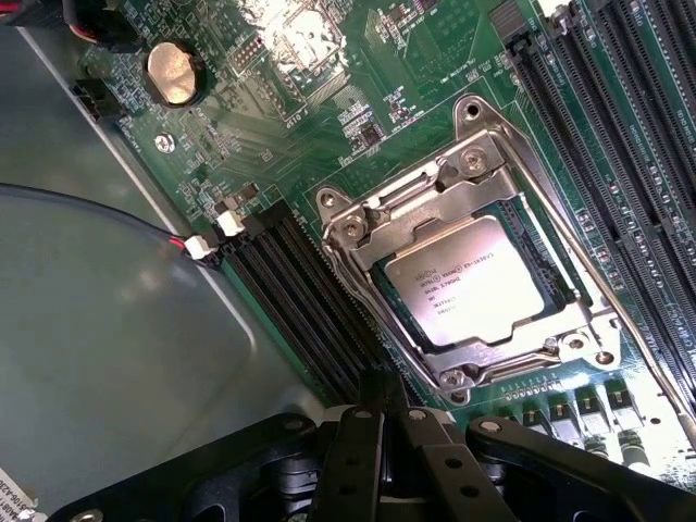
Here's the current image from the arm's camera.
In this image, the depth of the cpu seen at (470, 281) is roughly 5.6 inches.
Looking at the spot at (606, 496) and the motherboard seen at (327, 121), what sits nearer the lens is the spot at (606, 496).
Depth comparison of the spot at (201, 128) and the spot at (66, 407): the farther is the spot at (201, 128).
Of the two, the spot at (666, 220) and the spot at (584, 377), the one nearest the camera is the spot at (666, 220).
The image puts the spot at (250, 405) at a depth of 6.9 inches.
